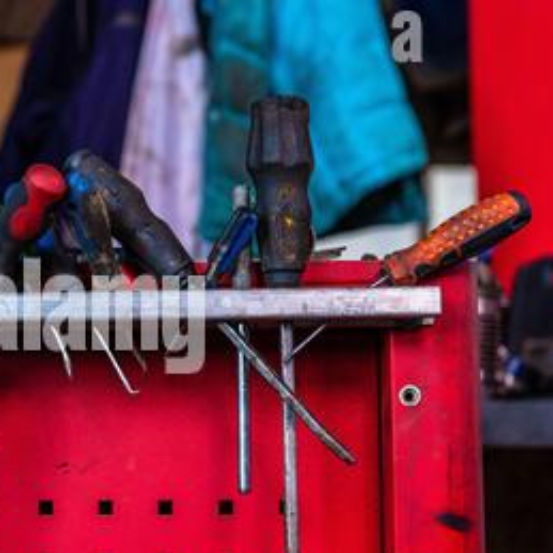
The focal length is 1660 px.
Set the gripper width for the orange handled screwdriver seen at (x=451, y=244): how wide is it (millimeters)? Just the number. 25
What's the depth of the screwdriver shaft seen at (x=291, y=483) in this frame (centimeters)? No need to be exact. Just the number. 98
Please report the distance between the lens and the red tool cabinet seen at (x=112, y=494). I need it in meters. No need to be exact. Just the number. 1.07
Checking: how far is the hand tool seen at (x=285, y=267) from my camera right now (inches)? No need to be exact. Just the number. 39
